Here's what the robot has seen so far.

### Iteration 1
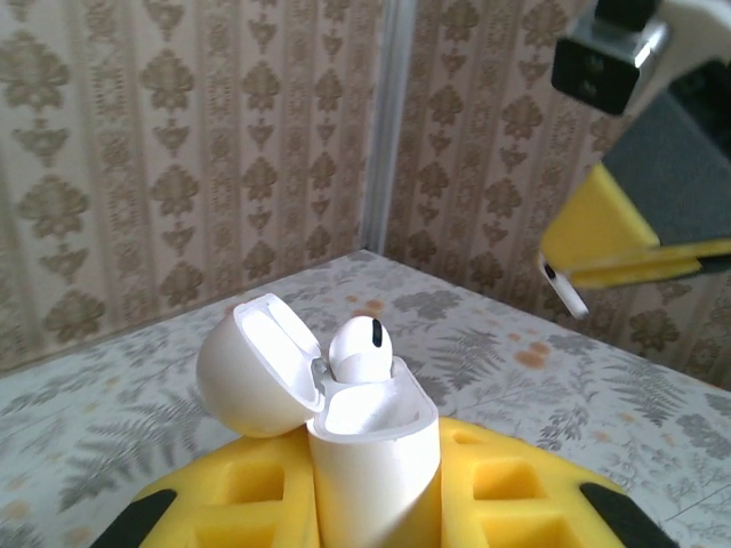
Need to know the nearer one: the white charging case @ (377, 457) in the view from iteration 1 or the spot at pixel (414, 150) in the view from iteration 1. The white charging case @ (377, 457) in the view from iteration 1, I think.
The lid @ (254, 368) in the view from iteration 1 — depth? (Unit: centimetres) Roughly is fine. Depth: 6 centimeters.

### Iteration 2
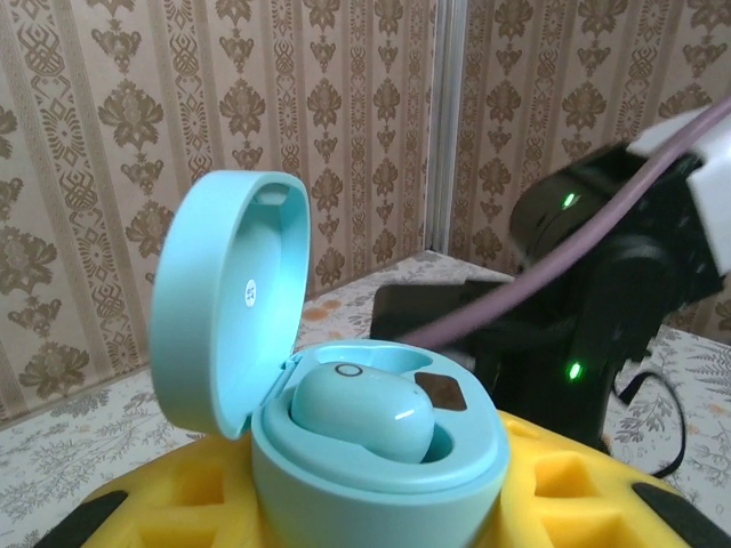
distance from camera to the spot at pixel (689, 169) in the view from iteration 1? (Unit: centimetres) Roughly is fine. Maybe 14 centimeters.
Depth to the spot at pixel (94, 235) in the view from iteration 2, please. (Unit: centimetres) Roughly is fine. The depth is 50 centimeters.
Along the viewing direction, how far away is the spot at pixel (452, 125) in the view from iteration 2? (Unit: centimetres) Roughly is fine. The spot at pixel (452, 125) in the view from iteration 2 sits about 87 centimeters away.
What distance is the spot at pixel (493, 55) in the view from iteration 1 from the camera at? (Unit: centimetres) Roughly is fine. Roughly 72 centimeters from the viewpoint.
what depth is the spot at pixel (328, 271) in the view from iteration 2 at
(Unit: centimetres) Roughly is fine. Maybe 79 centimeters.
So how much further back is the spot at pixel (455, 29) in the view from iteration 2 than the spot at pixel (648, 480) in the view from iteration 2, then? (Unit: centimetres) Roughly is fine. 73 centimeters behind.
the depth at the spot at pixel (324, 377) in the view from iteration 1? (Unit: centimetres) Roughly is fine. It's about 8 centimeters away.
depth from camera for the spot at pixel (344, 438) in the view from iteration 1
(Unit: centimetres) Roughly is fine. About 6 centimeters from the camera.
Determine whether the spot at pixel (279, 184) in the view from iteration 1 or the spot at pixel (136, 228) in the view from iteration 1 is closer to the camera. That would be the spot at pixel (136, 228) in the view from iteration 1.
